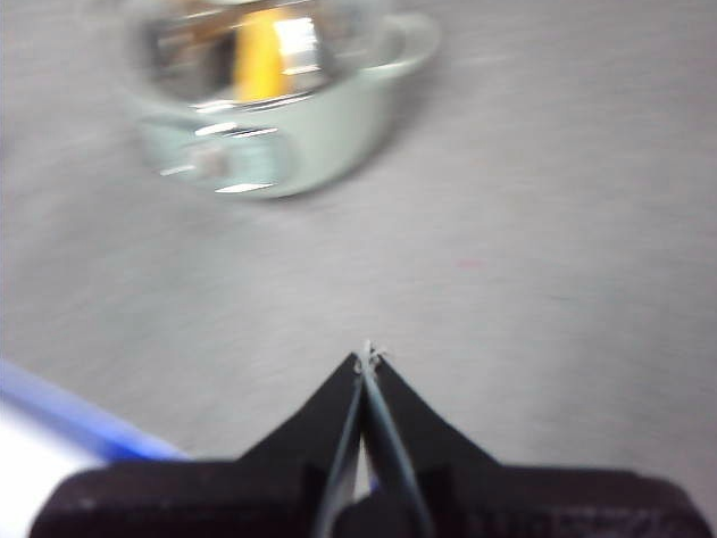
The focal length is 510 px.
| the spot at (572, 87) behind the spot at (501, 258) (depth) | 0.098m |
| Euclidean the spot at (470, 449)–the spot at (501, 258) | 0.418m |
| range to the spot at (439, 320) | 0.458m |
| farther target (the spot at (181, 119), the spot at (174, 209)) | the spot at (174, 209) |
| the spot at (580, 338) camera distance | 0.448m |
